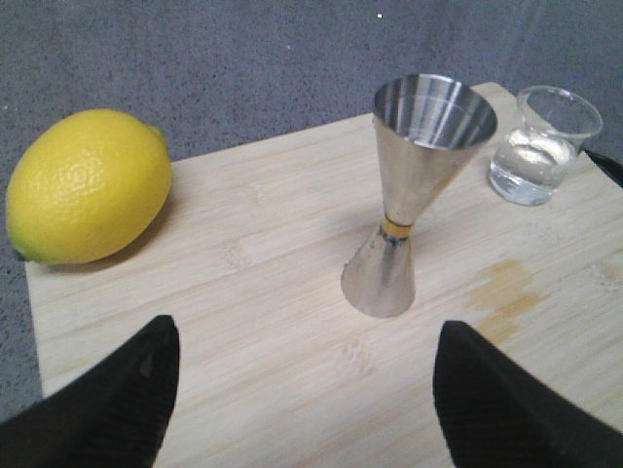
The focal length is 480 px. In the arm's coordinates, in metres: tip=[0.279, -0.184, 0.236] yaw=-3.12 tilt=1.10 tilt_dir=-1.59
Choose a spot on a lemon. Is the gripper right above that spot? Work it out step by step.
Lemon: at (90, 184)
Going straight down, the gripper lands: below the picture
Offset right in the picture ~ -0.097 m
Offset up in the picture ~ 0.105 m
Picture right, in the arm's axes = (cos(yaw), sin(yaw)) = (cos(-3.12), sin(-3.12)) = (-1.000, -0.022)
Picture up, in the arm's axes = (-sin(yaw), cos(yaw)) = (0.022, -1.000)
Move = offset right * picture right + offset up * picture up = -0.097 * (-1.000, -0.022) + 0.105 * (0.022, -1.000) = (0.099, -0.103) m
Target = tip + move = (0.279, -0.184) + (0.099, -0.103) = (0.378, -0.287) m
Distance to move = sqrt(0.099**2 + (-0.103)**2) = 0.143 m
Lined up (within 0.02 m)? 0.143 >= 0.02, so no
